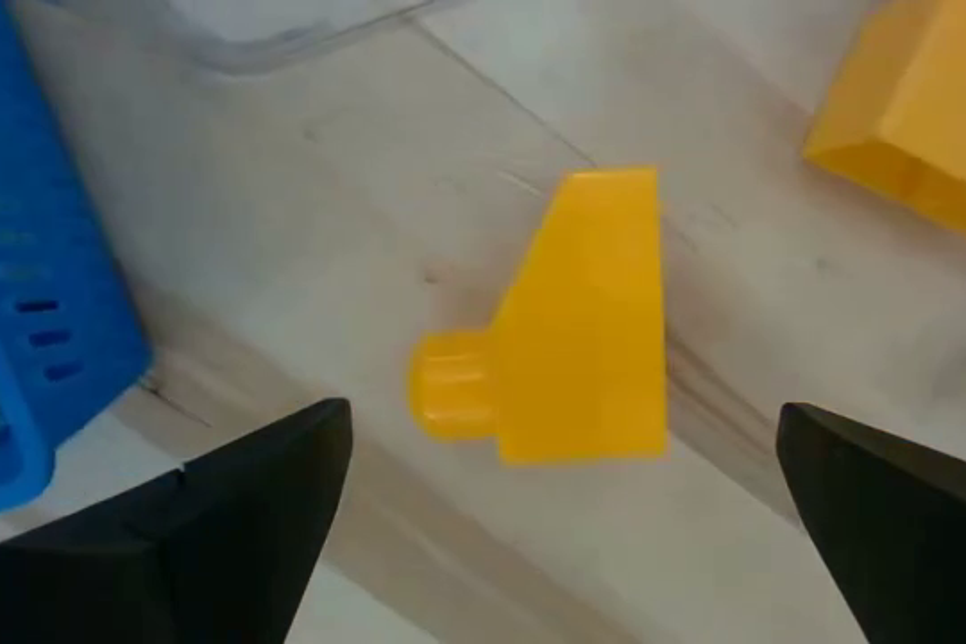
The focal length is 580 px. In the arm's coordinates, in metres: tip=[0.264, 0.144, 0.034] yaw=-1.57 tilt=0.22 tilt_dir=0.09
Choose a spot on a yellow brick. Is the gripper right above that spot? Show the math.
Yellow brick: at (578, 322)
Where the gripper would land: (564, 404)
Offset right in the image ≈ 0.003 m
Offset up in the image ≈ 0.018 m
Image right, in the arm's axes = (cos(yaw), sin(yaw)) = (cos(-1.57), sin(-1.57)) = (0.001, -1.000)
Image up, in the arm's axes = (-sin(yaw), cos(yaw)) = (1.000, 0.001)
Move = offset right * image right + offset up * image up = 0.003 * (0.001, -1.000) + 0.018 * (1.000, 0.001) = (0.018, -0.003) m
New position = tip + move = (0.264, 0.144) + (0.018, -0.003) = (0.282, 0.141) m
Length of the move = sqrt(0.018^2 + (-0.003)^2) = 0.018 m
Lined up (within 0.02 m)? 0.018 < 0.02, so yes
